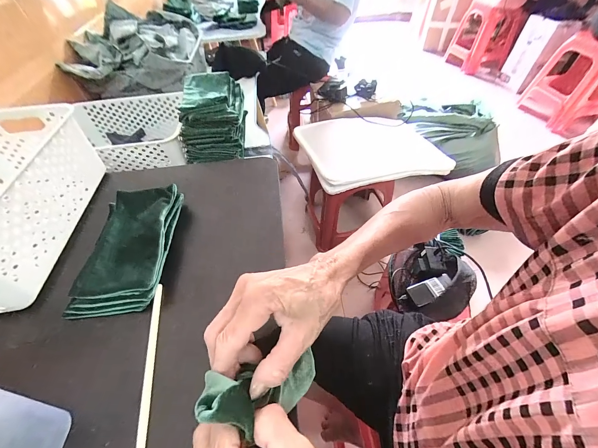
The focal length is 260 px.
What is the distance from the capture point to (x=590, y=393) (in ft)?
0.507

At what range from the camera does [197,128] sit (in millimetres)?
515

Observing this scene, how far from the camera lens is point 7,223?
0.960 feet

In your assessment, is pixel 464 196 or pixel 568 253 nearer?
pixel 568 253

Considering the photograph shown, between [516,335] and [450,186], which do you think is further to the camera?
[450,186]

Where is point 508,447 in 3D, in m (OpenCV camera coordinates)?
(0.163, 0.174, 0.200)

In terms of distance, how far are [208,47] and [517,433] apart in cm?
128.1

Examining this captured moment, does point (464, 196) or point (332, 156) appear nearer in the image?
point (464, 196)

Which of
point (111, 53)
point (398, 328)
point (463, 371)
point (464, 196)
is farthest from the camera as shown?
point (111, 53)

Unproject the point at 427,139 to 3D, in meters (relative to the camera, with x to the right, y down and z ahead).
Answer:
(0.680, -0.451, 1.363)

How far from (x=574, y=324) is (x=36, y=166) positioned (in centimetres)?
56.3

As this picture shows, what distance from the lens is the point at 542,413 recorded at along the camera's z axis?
17.5cm

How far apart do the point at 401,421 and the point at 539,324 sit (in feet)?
0.797

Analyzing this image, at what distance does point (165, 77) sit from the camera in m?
0.719

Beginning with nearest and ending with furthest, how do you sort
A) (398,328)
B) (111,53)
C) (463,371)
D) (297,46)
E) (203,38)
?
1. (463,371)
2. (398,328)
3. (111,53)
4. (203,38)
5. (297,46)

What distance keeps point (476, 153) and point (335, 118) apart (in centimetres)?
77.9

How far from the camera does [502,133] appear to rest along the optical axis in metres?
2.064

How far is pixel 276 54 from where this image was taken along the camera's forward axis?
129.6 centimetres

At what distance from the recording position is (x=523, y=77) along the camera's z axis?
74.76 inches

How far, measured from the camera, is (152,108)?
2.178ft

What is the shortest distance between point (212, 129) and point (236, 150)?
0.063m

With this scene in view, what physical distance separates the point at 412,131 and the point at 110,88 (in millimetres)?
1343

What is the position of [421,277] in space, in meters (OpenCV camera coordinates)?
(0.346, 0.152, 0.723)
